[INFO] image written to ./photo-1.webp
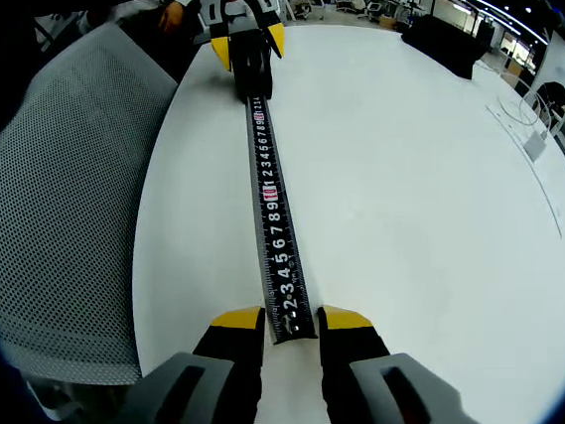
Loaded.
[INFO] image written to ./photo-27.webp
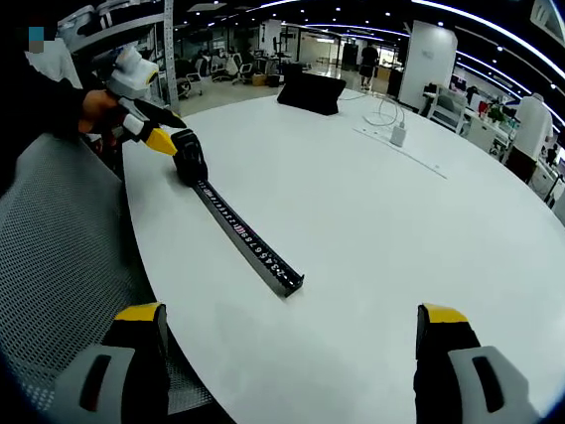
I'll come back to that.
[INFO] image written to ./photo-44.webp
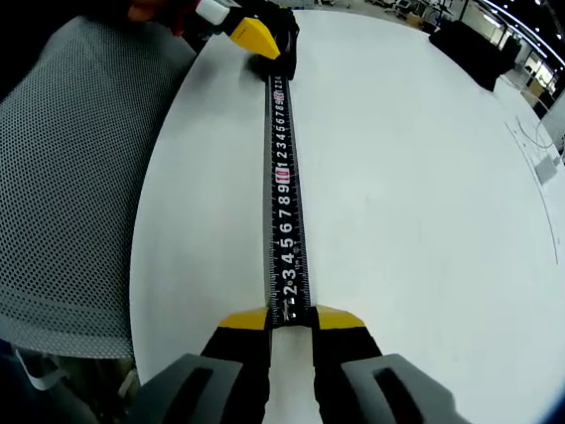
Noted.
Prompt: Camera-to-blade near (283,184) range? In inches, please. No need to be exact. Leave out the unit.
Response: 6

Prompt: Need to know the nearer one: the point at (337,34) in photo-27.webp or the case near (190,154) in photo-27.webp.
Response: case near (190,154) in photo-27.webp

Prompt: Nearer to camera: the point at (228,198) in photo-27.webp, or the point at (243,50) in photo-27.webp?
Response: point at (228,198) in photo-27.webp

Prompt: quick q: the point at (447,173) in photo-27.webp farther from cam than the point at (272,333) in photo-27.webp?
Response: Yes.

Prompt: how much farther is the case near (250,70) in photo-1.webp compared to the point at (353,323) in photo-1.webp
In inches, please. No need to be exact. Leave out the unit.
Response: 5

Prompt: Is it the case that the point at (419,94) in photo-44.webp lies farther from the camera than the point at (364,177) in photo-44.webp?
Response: Yes.

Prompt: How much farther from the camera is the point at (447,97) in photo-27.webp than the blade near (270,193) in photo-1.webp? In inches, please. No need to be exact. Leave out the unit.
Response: 66

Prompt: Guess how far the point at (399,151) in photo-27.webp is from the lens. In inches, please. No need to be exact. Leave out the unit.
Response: 18

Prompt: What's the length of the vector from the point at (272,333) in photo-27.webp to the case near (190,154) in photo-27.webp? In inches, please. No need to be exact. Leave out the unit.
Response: 11

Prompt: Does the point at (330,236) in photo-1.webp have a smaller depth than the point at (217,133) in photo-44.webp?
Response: Yes.

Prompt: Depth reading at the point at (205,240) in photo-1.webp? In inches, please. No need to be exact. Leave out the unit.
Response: 6

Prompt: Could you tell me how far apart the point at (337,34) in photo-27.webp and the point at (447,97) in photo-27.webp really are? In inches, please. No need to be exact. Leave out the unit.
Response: 171

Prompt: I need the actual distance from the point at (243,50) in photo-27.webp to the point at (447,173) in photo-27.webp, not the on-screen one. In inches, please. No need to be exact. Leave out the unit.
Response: 227

